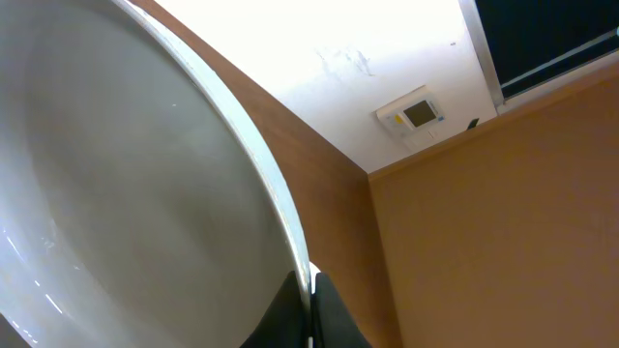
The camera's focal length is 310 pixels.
> Which is farther away in this picture, the spot at 347,264 or the spot at 416,220?
the spot at 416,220
> how far the spot at 255,81 from the spot at 416,220
0.513 meters
> How far does the camera sit from the spot at 21,179?
0.133 meters
> Between the spot at 595,319 and the spot at 449,41, how far is it?
0.555 meters
> Who's closer to the camera, the spot at 595,319 or the spot at 479,213?
the spot at 595,319
> The spot at 21,179 to the spot at 479,213, how far?
0.782 meters
